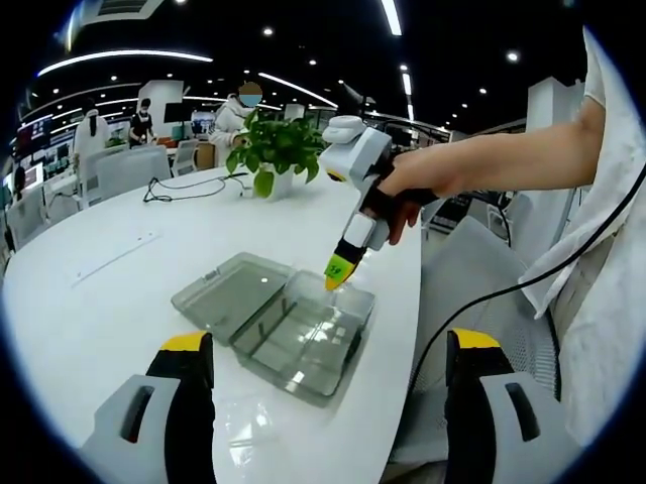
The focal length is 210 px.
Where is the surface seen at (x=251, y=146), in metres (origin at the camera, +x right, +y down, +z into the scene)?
(-0.243, -0.302, 0.606)

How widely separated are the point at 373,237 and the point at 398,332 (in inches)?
6.37

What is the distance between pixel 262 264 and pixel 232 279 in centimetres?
5.8

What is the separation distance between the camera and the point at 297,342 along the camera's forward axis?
9.58 inches

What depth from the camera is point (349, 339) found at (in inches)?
10.17

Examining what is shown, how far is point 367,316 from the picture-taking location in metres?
0.244

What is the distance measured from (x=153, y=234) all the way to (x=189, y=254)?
0.163 metres

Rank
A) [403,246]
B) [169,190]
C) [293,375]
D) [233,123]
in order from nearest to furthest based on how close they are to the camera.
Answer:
[293,375], [403,246], [169,190], [233,123]

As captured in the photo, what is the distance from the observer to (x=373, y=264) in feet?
1.422

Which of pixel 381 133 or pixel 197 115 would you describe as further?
pixel 197 115

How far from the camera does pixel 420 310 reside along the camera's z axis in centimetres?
33.8

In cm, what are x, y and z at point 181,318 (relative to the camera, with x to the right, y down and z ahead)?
(-20.4, 10.8, 23.1)

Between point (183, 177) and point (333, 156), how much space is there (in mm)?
1040

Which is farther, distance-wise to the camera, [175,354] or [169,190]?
[169,190]

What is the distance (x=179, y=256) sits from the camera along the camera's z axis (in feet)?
1.142

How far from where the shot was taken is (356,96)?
1.792 m

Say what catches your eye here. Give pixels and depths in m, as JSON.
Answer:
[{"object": "box", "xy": [294, 338], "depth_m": 0.249}]

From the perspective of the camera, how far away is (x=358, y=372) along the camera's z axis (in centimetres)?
21.5
